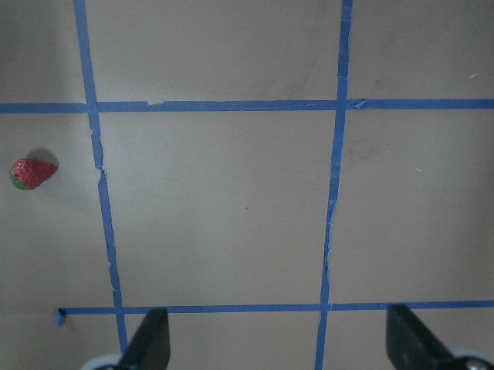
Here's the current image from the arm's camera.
how to center the jaws on the strawberry at 29,173? left or right, up or down, how much
Answer in a sentence. -> Lining the jaws up with the strawberry at 29,173 requires a translation of 223 mm left and 51 mm up.
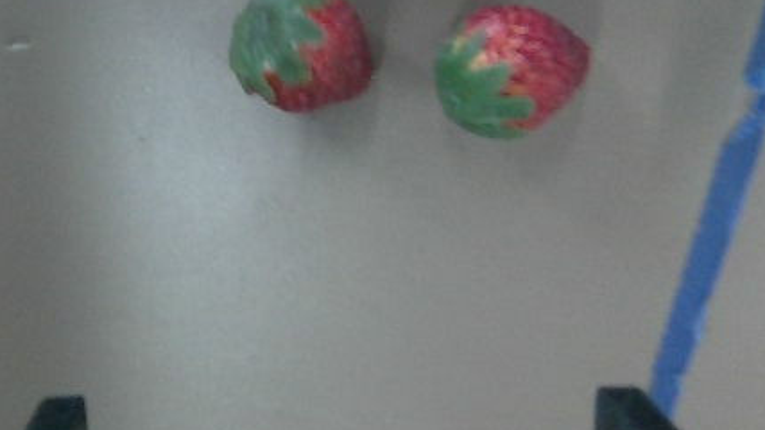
how to center the jaws on the strawberry at 300,51? left or right, up or down, how much
Answer in a sentence. -> Lining the jaws up with the strawberry at 300,51 requires a translation of 7 mm left and 69 mm up.
